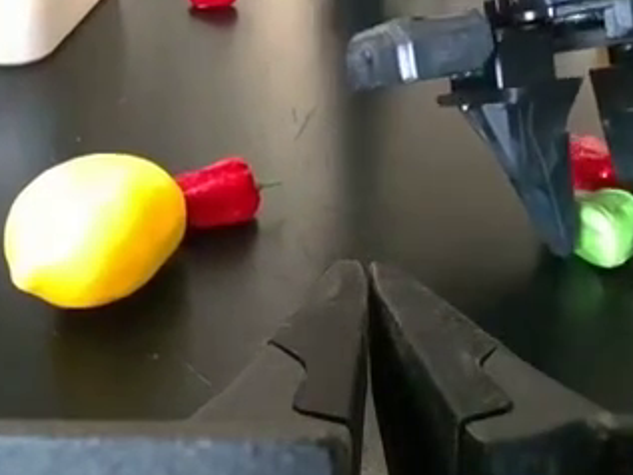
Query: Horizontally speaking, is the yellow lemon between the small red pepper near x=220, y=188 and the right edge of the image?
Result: no
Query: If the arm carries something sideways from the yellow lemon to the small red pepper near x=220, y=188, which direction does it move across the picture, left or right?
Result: right
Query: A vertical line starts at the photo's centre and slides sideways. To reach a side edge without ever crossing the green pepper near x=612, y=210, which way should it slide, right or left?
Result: left
